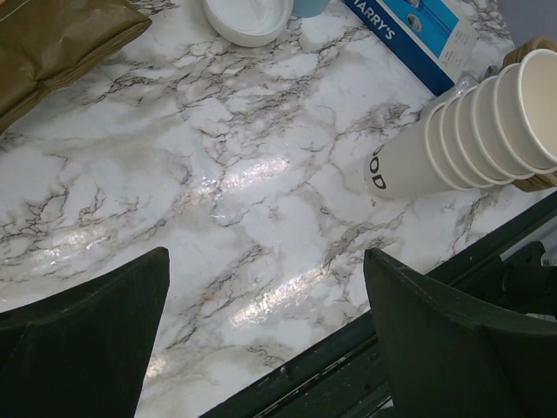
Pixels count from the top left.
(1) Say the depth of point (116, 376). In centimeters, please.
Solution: 10.0 centimeters.
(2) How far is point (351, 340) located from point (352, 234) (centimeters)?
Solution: 11.6 centimeters.
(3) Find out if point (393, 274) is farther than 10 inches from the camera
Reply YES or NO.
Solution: NO.
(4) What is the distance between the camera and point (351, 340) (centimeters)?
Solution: 37.4 centimeters.
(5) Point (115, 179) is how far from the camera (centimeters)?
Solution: 30.0 centimeters.
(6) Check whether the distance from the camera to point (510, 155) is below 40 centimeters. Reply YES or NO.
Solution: YES.
